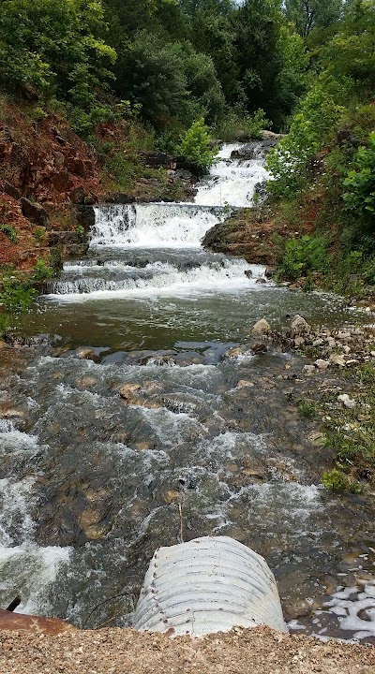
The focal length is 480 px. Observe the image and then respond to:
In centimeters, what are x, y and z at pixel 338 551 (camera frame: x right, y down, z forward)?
(98, 139, 314)

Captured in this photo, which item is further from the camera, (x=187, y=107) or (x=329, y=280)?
(x=187, y=107)

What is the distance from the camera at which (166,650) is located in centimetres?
172

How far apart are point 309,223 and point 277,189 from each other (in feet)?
7.35

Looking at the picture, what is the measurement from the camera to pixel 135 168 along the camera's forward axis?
1802cm

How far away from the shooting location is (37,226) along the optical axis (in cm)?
1187

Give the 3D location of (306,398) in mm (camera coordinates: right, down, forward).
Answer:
(1294, 670, 5289)

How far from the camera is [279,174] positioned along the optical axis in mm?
14680

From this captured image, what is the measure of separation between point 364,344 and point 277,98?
88.2 feet

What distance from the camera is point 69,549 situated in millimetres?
3289

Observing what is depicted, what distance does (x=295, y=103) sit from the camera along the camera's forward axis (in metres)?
29.5

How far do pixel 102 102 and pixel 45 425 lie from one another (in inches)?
693

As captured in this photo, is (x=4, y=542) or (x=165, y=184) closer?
(x=4, y=542)

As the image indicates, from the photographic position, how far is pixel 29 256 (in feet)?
34.3

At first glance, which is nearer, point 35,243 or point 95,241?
point 35,243

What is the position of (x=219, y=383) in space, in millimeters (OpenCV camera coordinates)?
(388, 556, 5809)

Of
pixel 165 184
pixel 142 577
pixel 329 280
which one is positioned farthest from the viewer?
pixel 165 184

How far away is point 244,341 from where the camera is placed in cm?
725

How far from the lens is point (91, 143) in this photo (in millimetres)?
16641

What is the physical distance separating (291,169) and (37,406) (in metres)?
11.9

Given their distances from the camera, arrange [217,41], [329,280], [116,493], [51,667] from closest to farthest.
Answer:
[51,667] → [116,493] → [329,280] → [217,41]

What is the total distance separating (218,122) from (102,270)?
17432 mm

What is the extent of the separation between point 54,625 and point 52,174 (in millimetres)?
13081
